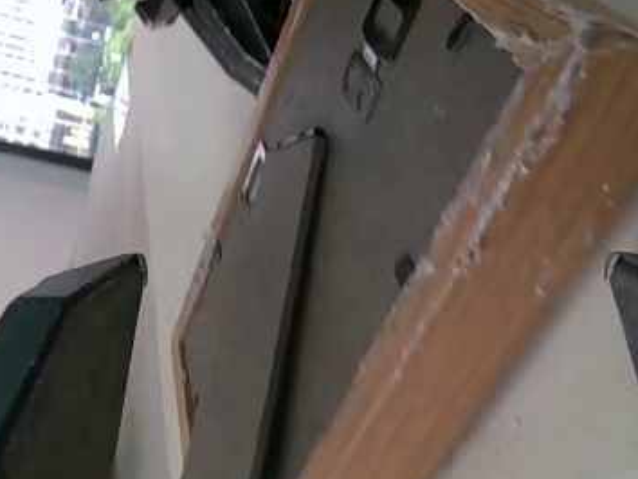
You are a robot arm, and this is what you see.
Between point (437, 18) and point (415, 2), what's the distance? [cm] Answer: 1.1cm.
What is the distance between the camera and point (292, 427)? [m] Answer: 0.145m.
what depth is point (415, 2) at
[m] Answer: 0.132m.
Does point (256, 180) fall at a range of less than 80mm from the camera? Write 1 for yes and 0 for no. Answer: 0
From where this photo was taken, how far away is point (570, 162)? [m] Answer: 0.097m.
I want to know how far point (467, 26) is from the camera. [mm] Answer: 112mm.
